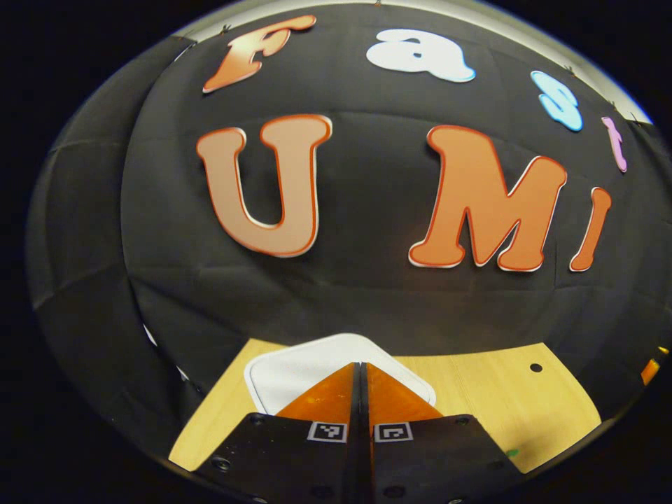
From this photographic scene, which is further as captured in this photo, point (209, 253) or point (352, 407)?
point (209, 253)

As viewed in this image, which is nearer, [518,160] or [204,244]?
[518,160]

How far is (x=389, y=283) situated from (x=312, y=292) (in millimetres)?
196

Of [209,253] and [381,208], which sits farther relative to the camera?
[209,253]

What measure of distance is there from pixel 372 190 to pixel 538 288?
1.905ft

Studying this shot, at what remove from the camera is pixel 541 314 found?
485mm

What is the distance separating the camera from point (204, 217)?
0.515m

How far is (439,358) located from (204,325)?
825mm

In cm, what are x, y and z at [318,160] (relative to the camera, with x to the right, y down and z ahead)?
(-4.0, -20.9, 41.9)

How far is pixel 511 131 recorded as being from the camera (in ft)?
1.045

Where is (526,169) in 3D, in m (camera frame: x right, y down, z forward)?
(0.429, -0.224, 0.338)

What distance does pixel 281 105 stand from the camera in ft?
1.264

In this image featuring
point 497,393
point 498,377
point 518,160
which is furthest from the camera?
point 498,377

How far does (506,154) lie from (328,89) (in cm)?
42.4

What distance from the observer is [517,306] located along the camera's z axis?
485mm

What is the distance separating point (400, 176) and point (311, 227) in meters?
0.216

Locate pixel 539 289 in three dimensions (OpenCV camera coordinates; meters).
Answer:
(0.595, 0.124, 0.447)

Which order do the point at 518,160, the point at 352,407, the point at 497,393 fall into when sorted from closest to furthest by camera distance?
the point at 352,407 → the point at 518,160 → the point at 497,393

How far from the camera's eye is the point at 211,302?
600 mm

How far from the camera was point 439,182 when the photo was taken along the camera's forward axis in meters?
0.391

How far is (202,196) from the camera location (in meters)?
0.493

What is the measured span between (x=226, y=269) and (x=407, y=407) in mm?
591

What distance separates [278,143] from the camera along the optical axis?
381 mm
